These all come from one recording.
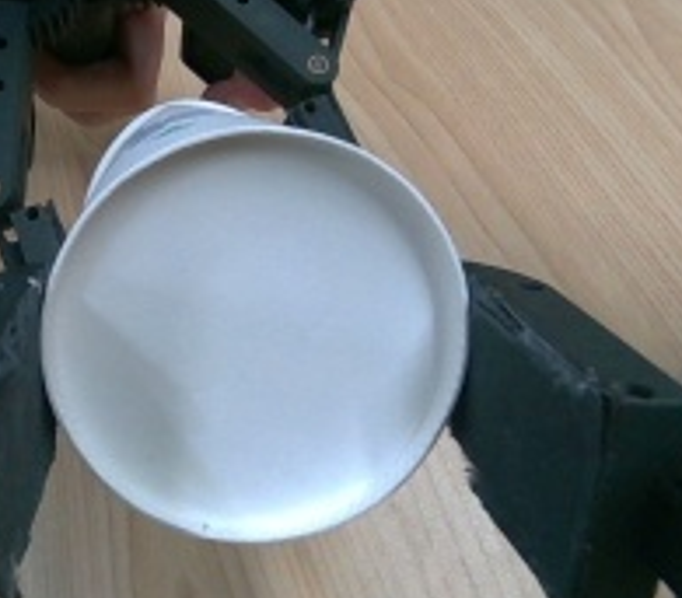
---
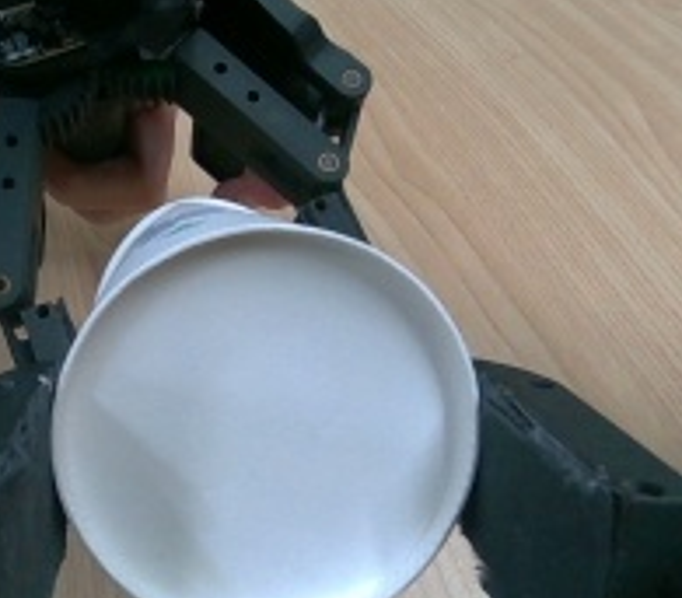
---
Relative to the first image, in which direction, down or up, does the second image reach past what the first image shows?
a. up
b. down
a
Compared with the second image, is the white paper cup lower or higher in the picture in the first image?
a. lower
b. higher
b
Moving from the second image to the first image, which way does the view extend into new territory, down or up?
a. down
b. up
a
